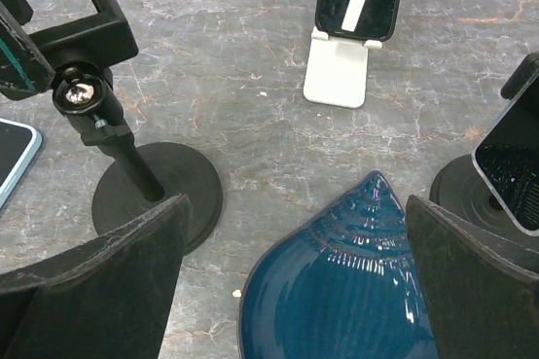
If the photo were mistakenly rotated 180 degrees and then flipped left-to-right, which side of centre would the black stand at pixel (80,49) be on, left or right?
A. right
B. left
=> B.
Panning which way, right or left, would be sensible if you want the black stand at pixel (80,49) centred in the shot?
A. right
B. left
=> B.
